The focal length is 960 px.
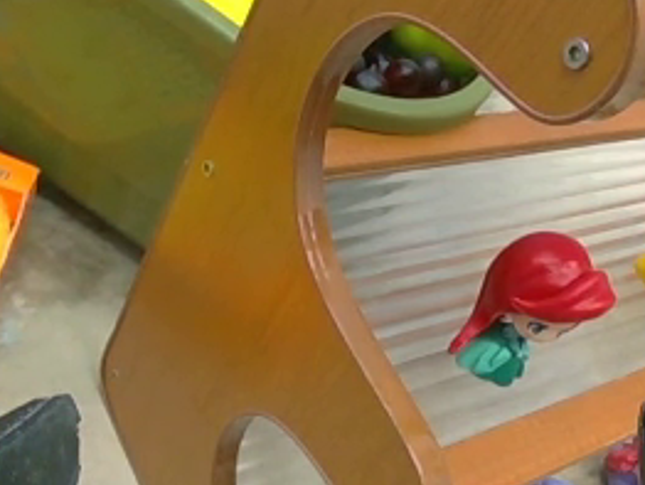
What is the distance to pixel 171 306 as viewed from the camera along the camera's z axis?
0.36 meters

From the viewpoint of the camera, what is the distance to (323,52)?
0.848 ft

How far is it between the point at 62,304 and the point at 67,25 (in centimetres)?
13.1

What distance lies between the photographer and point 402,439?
0.840ft

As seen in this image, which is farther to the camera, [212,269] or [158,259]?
[158,259]

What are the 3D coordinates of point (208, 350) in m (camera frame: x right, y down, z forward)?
(-0.039, 0.038, 0.338)

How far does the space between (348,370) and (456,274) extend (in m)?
0.10

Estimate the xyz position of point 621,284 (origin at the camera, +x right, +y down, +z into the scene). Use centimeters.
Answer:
(12.2, 1.7, 38.1)

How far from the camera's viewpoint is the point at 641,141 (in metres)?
0.46

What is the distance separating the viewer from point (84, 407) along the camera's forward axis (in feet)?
1.40

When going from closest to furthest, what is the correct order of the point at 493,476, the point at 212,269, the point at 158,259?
the point at 493,476, the point at 212,269, the point at 158,259

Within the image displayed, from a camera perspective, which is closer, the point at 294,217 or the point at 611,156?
the point at 294,217

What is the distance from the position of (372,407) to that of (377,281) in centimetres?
7.8

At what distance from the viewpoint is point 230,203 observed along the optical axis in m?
0.31

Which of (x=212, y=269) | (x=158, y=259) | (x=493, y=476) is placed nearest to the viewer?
(x=493, y=476)

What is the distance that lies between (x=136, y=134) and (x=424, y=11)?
8.34 inches

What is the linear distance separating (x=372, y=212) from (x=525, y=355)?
3.22 inches

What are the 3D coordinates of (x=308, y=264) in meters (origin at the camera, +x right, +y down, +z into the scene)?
(-0.003, 0.007, 0.279)

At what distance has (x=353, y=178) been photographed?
347 mm

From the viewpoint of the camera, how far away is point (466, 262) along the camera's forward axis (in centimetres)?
36.0

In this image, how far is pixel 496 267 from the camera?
0.955 ft

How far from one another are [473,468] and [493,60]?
127 millimetres

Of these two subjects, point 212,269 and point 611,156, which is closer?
point 212,269
